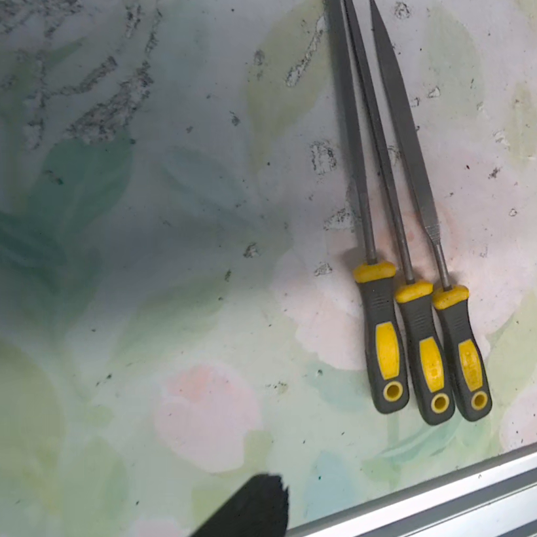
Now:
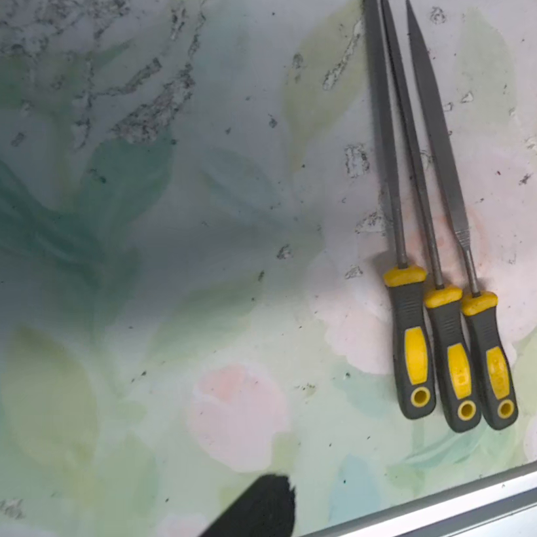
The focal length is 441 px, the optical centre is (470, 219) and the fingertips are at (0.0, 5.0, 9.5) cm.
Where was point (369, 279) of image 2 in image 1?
[339, 275]
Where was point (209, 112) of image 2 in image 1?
[168, 110]
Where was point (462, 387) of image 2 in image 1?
[434, 380]
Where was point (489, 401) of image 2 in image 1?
[463, 393]
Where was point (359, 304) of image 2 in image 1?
[329, 300]
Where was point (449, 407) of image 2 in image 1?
[422, 400]
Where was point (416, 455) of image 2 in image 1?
[391, 449]
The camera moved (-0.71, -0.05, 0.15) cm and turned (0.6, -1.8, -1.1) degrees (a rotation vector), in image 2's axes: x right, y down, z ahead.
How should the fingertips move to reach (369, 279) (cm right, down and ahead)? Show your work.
Same point in image 1: (339, 275)
Lens distortion: small
Corrected for the turn = (339, 275) rotated by (-0.6, 1.8, 1.1) degrees = (353, 277)
Shift in x = 353 − 369 = -16 px
Pixels from centre = 353 − 470 = -117 px
Depth = (focal length × move right − pixels from centre × move ahead) ÷ shift = (441 × (-0.71) − (-117) × 0.15) ÷ (-16) = (-313.11 − (-17.55)) ÷ (-16) = -295.56 ÷ (-16) = 18.5 cm
Right of the camera ≈ -4.2 cm
Down from the camera ≈ 2.3 cm
From the fingertips = (right, down, depth) − fingertips = (-4.2, 2.3, 18.5) − (0.0, 5.0, 9.5) = (-4.2, -2.7, 9.0) cm
Would closing now pinch that exact spot? no
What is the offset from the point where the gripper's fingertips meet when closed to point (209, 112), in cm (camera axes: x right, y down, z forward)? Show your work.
Same point in image 1: (168, 110)
Lens distortion: small
Corrected for the turn = (168, 110) rotated by (-0.6, 1.8, 1.1) degrees = (191, 112)
Shift in x = 191 − 209 = -18 px
Pixels from centre = 191 − 470 = -279 px
Depth = (focal length × move right − pixels from centre × move ahead) ÷ shift = (441 × (-0.71) − (-279) × 0.15) ÷ (-18) = (-313.11 − (-41.85)) ÷ (-18) = -271.26 ÷ (-18) = 15.1 cm
Right of the camera ≈ -9.0 cm
Down from the camera ≈ -3.5 cm
From the fingertips = (right, down, depth) − fingertips = (-9.0, -3.5, 15.1) − (0.0, 5.0, 9.5) = (-9.0, -8.5, 5.6) cm
Would closing now pinch that exact spot? no
